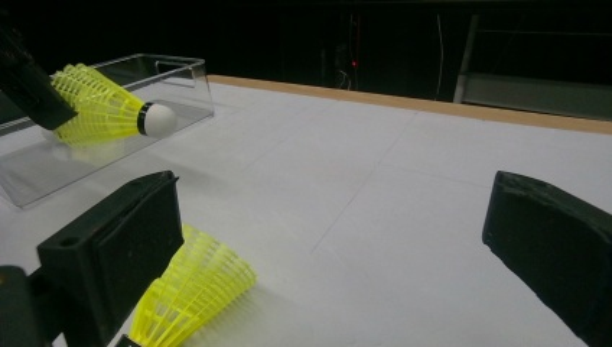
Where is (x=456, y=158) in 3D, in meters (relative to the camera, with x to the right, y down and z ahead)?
(0.151, -0.015, 0.313)

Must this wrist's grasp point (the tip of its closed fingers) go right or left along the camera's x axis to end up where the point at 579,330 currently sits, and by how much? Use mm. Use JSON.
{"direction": "right", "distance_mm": 49}

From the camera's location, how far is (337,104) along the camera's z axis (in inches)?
17.91

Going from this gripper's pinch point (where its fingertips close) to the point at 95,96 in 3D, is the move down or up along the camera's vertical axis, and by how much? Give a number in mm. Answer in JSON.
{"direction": "up", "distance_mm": 63}

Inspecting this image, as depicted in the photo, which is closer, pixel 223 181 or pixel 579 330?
pixel 579 330

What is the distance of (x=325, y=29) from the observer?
146.7 cm

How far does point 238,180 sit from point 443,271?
19.2 cm

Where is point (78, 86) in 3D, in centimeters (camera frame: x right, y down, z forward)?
(-16.4, -6.3, 22.5)

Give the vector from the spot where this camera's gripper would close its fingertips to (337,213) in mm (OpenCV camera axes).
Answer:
(16, 26, 140)

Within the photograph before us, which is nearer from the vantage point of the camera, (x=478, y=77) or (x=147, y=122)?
(x=147, y=122)

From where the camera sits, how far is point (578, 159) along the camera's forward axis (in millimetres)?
300

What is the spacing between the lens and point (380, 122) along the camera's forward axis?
15.53 inches

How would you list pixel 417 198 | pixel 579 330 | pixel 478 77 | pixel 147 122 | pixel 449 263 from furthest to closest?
pixel 478 77 > pixel 417 198 > pixel 147 122 > pixel 449 263 > pixel 579 330

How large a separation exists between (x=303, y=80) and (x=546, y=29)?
996mm

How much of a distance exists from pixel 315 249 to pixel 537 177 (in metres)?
0.217

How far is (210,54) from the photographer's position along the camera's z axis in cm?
122.4

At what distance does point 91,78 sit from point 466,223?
11.82 inches

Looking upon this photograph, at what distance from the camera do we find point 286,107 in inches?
17.97

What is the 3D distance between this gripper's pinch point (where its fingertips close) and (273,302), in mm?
106

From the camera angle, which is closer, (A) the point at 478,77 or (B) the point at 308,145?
(B) the point at 308,145

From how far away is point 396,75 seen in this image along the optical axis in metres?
1.511

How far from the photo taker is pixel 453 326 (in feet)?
0.552

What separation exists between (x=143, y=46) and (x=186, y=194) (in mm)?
1013

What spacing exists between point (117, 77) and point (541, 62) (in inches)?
58.75

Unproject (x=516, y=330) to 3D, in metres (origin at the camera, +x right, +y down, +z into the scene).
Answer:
(0.111, 0.083, 0.165)

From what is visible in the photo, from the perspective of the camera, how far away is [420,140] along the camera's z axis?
34.7cm

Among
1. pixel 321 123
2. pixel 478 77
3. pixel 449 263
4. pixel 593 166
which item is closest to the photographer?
pixel 449 263
